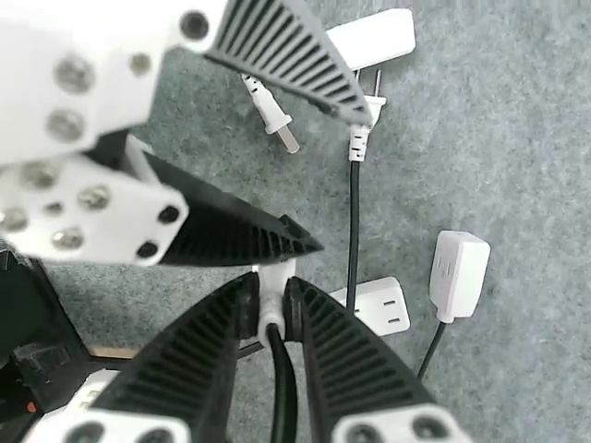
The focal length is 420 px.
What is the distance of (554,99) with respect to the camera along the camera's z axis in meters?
0.265

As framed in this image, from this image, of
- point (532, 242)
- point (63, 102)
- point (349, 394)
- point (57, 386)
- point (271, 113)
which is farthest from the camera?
point (532, 242)

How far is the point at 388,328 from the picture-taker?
0.252 meters

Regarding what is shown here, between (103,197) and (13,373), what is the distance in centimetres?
22.9

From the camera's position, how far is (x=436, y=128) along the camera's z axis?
0.257 meters

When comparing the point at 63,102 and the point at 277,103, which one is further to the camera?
the point at 277,103

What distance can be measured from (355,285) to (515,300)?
4.85 inches

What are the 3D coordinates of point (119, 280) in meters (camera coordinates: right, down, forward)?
(-0.109, 0.034, 0.247)

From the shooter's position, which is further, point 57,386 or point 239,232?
point 57,386

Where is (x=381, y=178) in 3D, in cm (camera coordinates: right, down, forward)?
(4.8, -2.7, 25.8)

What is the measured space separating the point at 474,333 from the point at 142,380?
0.843 feet

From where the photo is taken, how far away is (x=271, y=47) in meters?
0.099

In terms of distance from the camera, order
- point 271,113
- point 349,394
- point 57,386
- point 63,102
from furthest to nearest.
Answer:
point 57,386
point 271,113
point 349,394
point 63,102

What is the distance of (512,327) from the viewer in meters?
0.291

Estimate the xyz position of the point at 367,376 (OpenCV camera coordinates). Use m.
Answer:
(0.014, 0.033, 0.089)

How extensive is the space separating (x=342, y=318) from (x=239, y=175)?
155 mm

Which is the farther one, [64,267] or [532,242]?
[532,242]

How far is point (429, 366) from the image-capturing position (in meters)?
0.288

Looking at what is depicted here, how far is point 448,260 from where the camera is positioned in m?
0.255

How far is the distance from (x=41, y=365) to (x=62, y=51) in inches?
9.71

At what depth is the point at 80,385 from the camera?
252 mm

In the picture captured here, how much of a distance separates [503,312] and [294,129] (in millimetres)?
190

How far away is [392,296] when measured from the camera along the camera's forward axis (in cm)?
24.8
